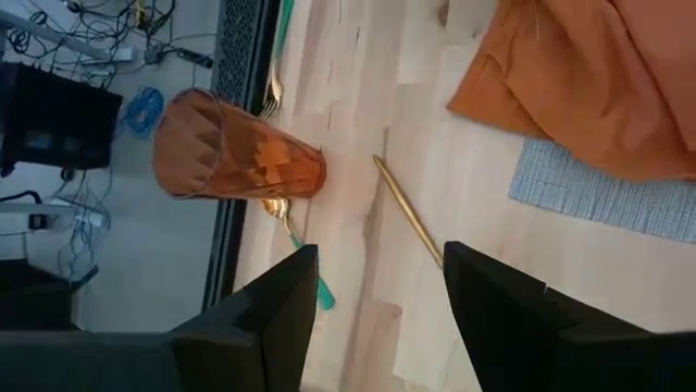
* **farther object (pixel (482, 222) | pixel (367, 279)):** Pixel (367, 279)
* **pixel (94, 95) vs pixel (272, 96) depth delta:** 1587 millimetres
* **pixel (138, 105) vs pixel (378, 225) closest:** Pixel (378, 225)
